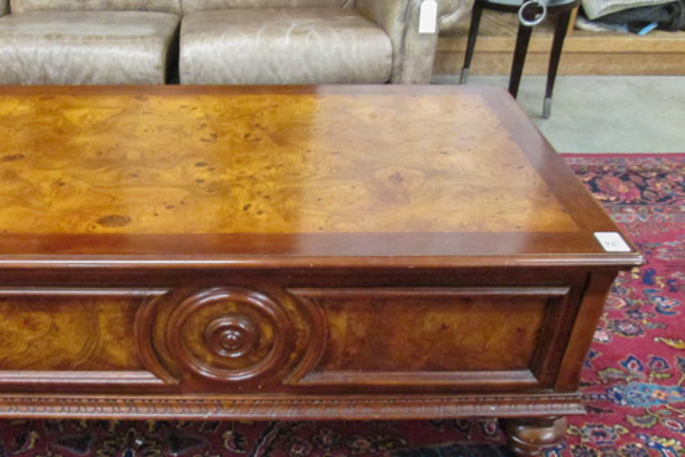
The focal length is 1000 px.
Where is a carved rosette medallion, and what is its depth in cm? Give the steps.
Position in the image: (229, 334)
Edges: (137, 334), (324, 335)
Span in pixels = √((324 - 137)² + (335 - 334)²) = 187 px
Real span ≈ 29.5 cm
Distance from the camera = focal length × real span / span in pixels = 1000 × 29.5 / 187 = 157.8 cm
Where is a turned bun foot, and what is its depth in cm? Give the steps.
Position in the image: (533, 434)
Edges: (509, 438), (567, 426)
Span in pixels = √((567 - 509)² + (438 - 426)²) = 59 px
Real span ≈ 10.1 cm
Distance from the camera = focal length × real span / span in pixels = 1000 × 10.1 / 59 = 171.2 cm
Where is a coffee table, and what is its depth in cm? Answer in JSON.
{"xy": [232, 260], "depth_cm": 148.1}
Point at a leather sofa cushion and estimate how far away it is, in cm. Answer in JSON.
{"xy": [67, 48], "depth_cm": 251.1}
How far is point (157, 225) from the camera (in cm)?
155.9
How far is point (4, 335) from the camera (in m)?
1.592
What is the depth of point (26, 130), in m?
1.855
